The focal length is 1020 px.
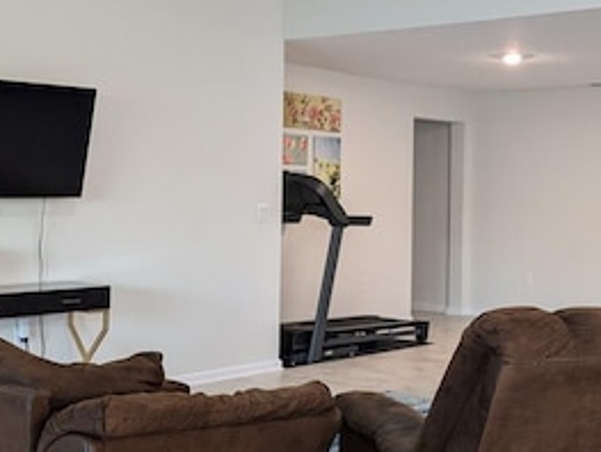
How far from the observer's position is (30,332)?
6.08m

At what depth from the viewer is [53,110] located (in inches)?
235

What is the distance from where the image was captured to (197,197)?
699 centimetres

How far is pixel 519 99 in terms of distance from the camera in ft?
34.6

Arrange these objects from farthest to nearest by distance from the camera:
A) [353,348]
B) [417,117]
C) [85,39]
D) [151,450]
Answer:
[417,117] → [353,348] → [85,39] → [151,450]

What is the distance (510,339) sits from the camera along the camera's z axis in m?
2.62

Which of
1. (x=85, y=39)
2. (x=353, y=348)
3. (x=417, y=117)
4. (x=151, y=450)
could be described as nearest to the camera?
(x=151, y=450)

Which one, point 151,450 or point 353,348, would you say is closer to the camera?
point 151,450

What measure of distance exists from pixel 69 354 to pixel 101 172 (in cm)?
111

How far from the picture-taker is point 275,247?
7556mm

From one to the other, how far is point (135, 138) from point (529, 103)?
5.21m

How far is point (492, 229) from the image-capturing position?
10827 millimetres

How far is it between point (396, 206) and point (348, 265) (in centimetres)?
87

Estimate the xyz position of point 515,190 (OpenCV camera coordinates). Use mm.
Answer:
(2268, -372, 10629)

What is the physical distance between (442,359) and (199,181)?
2.45 metres

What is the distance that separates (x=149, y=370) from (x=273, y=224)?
466 cm

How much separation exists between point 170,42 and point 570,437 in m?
4.67

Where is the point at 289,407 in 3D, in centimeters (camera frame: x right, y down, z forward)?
(-3, 50, 290)

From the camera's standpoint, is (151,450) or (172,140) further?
(172,140)

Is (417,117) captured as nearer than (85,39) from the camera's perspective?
No

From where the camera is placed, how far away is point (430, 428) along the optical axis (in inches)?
112

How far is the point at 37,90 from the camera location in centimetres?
587

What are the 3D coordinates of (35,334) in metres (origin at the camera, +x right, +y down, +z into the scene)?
(-1.49, 0.61, 6.11)
